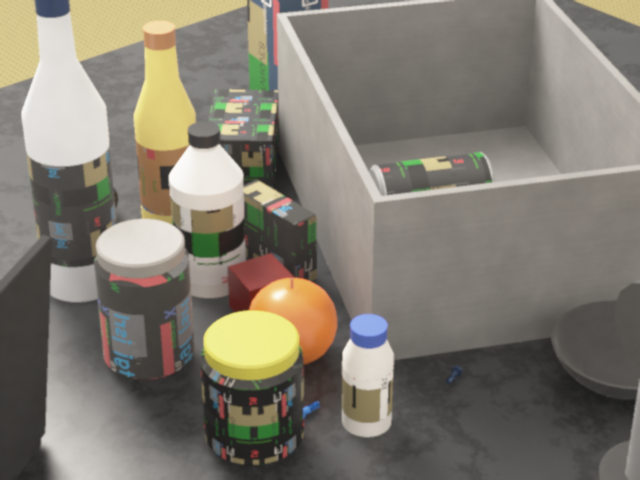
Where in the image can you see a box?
[249, 131]

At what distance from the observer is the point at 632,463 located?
107.6 cm

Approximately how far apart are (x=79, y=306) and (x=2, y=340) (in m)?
0.318

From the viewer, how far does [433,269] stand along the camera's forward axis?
122.8cm

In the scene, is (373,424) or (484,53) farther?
(484,53)

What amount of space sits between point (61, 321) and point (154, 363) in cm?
13.7

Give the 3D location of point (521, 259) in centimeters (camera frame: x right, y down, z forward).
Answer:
(17.9, 1.7, 124.5)

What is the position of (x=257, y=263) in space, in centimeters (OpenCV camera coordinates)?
(-5.9, 2.2, 132.1)

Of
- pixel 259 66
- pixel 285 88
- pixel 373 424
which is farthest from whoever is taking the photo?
pixel 259 66

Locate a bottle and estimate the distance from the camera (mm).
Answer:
(367,378), 1150 mm

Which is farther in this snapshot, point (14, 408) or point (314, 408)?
point (314, 408)

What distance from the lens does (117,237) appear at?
1.215m

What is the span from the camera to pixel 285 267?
1.366 metres

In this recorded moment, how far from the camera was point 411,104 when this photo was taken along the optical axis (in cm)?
159.2

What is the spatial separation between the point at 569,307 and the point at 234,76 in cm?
63.8

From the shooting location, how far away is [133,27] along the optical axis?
368.7cm

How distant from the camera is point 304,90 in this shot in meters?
1.409

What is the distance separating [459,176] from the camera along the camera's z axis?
1429 mm

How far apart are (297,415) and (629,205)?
352mm
